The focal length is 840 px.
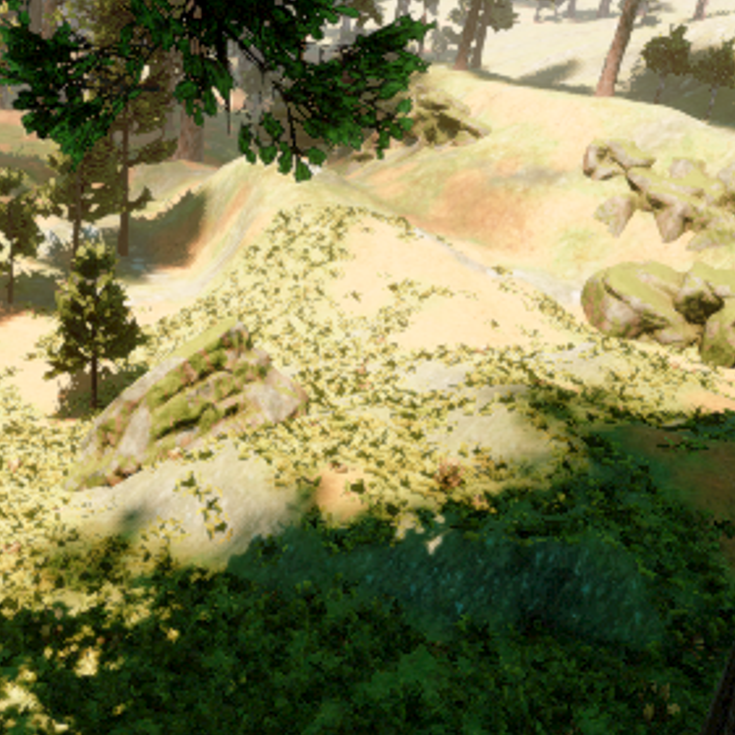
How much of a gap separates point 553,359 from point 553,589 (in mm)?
12961

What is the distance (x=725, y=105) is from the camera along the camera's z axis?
5735cm

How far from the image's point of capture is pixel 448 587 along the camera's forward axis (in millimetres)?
16513

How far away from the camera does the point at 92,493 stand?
21.7 metres

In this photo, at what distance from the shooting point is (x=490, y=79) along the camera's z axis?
5642 centimetres

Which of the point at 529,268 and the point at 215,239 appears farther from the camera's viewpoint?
the point at 215,239

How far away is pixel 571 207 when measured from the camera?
41035mm

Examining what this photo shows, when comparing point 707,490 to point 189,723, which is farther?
point 707,490

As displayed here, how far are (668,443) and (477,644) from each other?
6.68m

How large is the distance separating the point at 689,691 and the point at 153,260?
35209 mm

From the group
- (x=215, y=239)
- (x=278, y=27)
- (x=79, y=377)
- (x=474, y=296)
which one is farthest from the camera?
(x=215, y=239)

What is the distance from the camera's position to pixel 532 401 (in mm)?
21012

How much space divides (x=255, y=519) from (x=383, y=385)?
1019cm

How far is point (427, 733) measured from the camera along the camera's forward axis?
45.7 ft

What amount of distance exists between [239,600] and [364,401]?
8019 mm

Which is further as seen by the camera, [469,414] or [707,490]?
[469,414]

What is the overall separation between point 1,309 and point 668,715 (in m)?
30.8

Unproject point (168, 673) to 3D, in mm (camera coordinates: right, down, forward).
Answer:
(-3602, 5328, 15367)

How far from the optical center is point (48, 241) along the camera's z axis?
42859 mm

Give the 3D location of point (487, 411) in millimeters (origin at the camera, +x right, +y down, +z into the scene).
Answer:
(2815, 933, 20994)

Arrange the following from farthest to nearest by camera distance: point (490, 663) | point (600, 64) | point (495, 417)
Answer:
point (600, 64) > point (495, 417) > point (490, 663)

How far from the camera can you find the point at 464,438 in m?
20.4

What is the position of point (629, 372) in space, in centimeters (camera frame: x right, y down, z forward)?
(738, -4, 2518)
